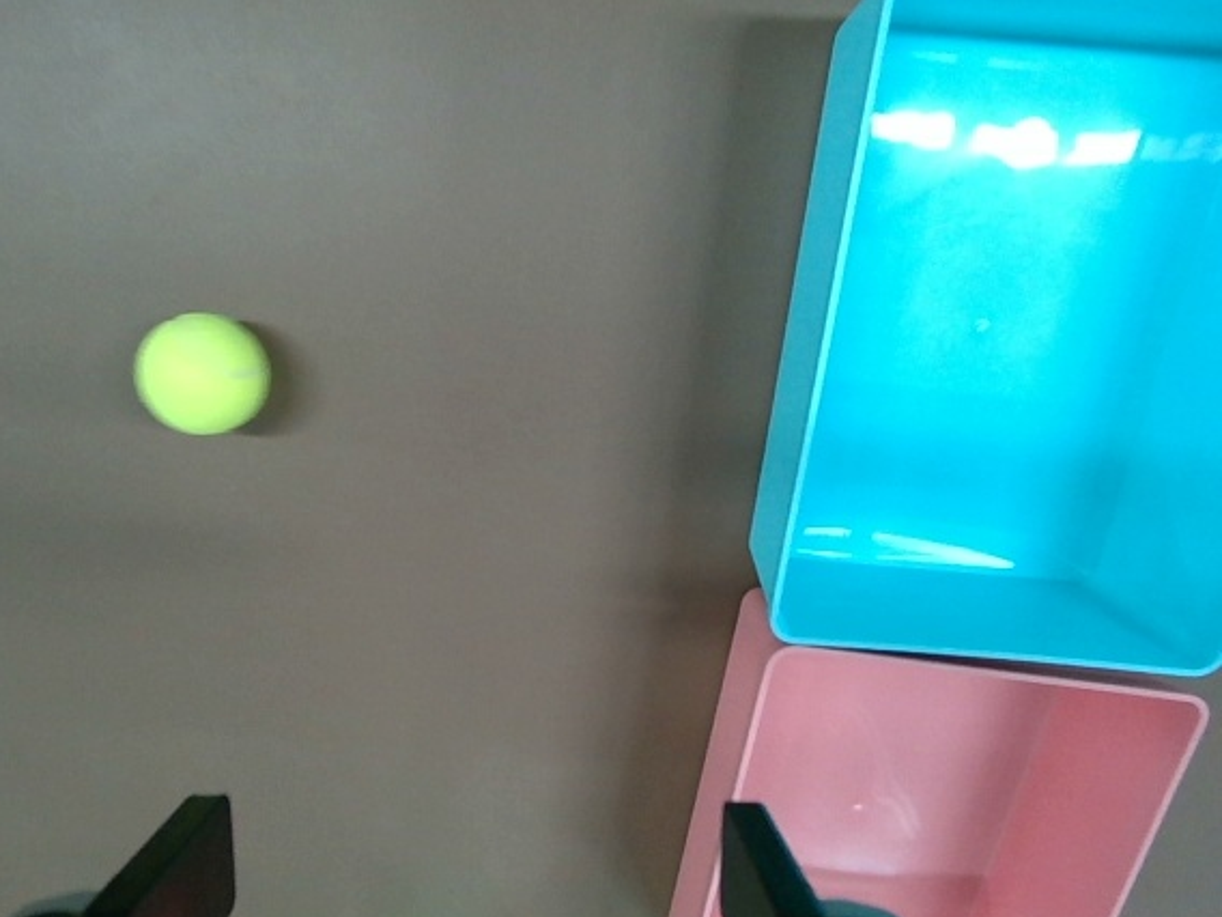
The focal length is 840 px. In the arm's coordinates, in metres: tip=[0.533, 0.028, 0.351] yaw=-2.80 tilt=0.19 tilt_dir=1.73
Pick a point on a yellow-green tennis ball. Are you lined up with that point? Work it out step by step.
Yellow-green tennis ball: at (201, 373)
Where the gripper would land: (533, 439)
Gap right in the image ≈ -0.176 m
Gap up in the image ≈ 0.049 m
Image right, in the arm's axes = (cos(yaw), sin(yaw)) = (cos(-2.80), sin(-2.80)) = (-0.942, -0.335)
Image up, in the arm's axes = (-sin(yaw), cos(yaw)) = (0.335, -0.942)
Move = gap right × image right + gap up × image up = -0.176 × (-0.942, -0.335) + 0.049 × (0.335, -0.942) = (0.182, 0.013) m
Target = tip + move = (0.533, 0.028) + (0.182, 0.013) = (0.715, 0.041) m
Distance to move = √(0.182² + 0.013²) = 0.182 m
Lined up (within 0.02 m)? 0.182 ≥ 0.02, so no
